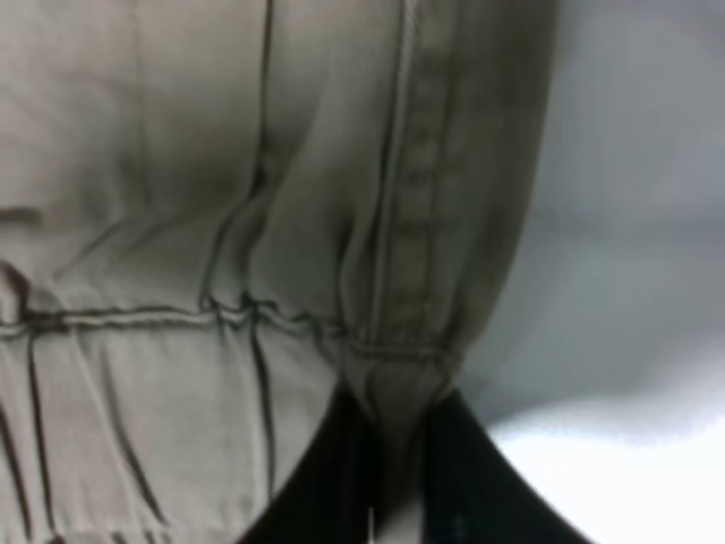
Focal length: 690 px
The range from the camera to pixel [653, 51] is 3.5 inches.
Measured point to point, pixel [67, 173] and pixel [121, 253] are 0.6 inches apart.
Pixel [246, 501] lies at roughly 4.8 inches from the camera.
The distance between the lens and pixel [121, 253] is 4.3 inches.
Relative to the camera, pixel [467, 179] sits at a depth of 3.9 inches.
